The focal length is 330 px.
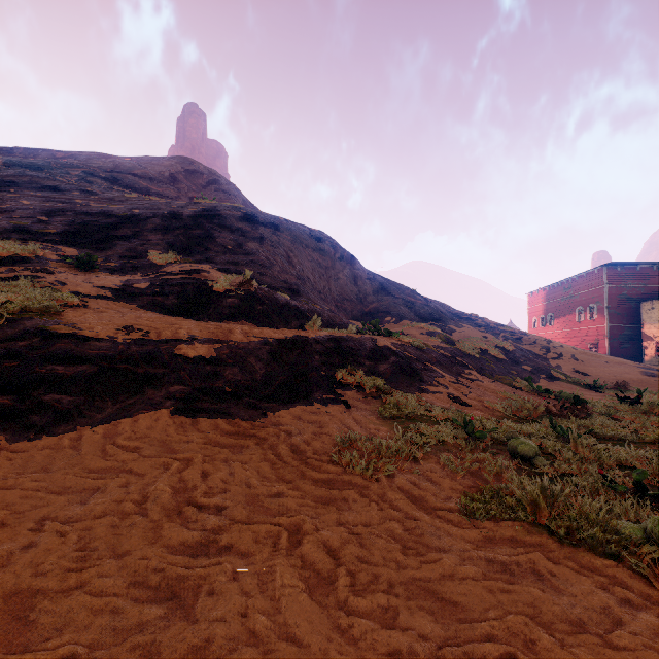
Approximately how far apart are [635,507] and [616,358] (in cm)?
2423

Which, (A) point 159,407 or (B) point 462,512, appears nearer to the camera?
(B) point 462,512

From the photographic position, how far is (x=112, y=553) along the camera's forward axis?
192 cm

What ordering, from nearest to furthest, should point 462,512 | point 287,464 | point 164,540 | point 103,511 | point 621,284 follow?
point 164,540 → point 103,511 → point 462,512 → point 287,464 → point 621,284

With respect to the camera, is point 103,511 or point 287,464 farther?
point 287,464

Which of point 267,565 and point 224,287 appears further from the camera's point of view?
point 224,287

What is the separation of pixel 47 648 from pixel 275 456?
90.0 inches

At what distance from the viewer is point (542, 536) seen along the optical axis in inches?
93.4

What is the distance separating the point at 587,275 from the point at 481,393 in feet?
123

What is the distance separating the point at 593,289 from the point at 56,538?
44587 millimetres

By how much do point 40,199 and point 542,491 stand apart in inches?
775

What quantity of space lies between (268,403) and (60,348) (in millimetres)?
2766

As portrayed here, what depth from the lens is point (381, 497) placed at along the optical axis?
9.67ft

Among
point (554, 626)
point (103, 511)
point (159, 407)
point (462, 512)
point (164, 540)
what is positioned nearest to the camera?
point (554, 626)

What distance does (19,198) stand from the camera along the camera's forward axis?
1391 cm

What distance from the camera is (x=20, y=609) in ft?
4.98

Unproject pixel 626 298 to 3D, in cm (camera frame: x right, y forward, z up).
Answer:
(2961, 3284, 313)

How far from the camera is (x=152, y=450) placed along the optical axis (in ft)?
10.9

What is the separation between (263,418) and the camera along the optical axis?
4.55 metres

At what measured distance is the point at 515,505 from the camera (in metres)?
2.77

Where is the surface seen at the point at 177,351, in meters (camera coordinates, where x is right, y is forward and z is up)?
(-2.32, 5.04, -0.34)

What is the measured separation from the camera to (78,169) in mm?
22906

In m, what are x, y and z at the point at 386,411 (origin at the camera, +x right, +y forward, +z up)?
(0.94, 5.43, -1.35)
